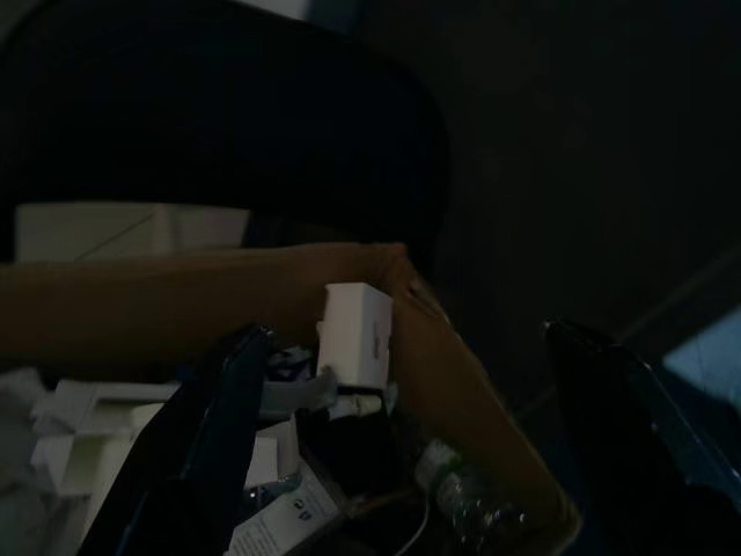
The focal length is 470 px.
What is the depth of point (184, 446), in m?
0.070
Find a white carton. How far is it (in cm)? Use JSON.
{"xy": [356, 334], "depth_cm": 37.8}
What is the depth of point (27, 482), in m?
0.256
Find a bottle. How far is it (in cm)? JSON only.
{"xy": [457, 485], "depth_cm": 35.7}
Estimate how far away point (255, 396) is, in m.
0.097
